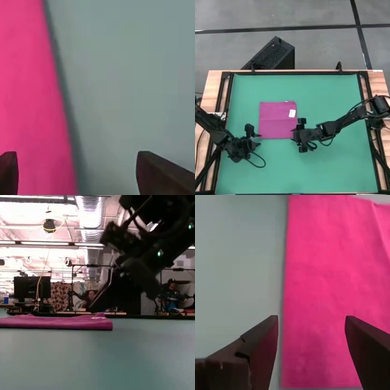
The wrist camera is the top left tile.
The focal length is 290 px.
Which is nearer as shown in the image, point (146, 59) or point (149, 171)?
point (149, 171)

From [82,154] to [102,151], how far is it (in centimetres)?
1.1

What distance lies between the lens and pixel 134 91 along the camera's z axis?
0.146 meters

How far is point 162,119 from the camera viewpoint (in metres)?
0.134

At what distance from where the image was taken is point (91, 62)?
0.540ft

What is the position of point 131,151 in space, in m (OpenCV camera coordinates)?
(0.014, 0.024, 0.133)

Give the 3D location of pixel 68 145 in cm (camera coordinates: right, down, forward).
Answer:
(-1.5, 2.4, 14.8)

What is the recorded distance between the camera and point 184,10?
155 millimetres

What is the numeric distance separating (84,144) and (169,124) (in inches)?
1.58

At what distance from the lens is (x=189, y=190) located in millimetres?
77

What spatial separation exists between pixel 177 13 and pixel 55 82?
0.072 metres

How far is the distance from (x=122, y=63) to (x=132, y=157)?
0.049 metres

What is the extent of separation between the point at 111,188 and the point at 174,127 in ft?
0.123

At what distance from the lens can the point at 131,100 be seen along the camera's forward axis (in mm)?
144

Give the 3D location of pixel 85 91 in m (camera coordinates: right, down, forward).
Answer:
(-0.007, -0.003, 0.158)

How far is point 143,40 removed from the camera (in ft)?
0.514

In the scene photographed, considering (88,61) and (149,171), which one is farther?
(88,61)

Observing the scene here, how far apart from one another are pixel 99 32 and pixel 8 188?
0.366ft

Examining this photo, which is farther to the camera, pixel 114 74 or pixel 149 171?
pixel 114 74

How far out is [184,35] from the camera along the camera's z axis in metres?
0.148

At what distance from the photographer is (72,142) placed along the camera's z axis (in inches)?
5.91
